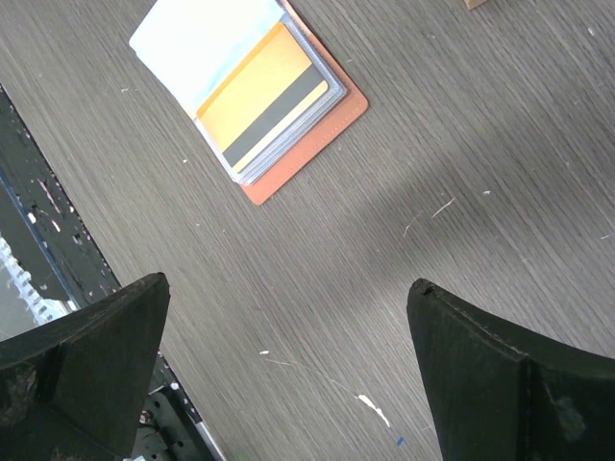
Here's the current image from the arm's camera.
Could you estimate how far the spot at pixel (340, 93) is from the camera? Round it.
Maybe 0.25 m.
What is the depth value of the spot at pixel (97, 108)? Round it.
The camera is 0.34 m from the spot at pixel (97, 108).
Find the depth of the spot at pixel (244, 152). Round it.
Depth: 0.28 m.
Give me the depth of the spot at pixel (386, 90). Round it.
Looks like 0.25 m.
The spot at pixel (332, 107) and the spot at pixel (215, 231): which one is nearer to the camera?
Closer: the spot at pixel (332, 107)
